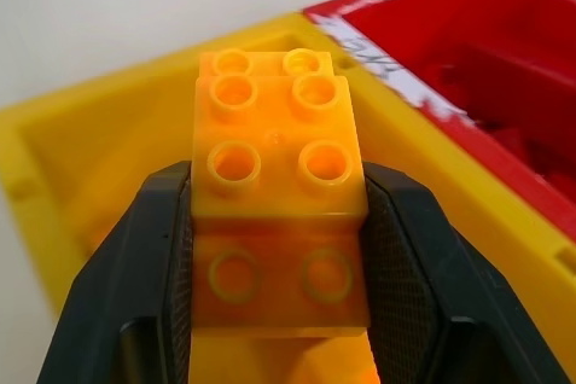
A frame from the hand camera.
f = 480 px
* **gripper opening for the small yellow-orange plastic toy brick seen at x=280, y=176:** 3.2 centimetres
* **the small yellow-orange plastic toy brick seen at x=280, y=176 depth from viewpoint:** 9.0 centimetres
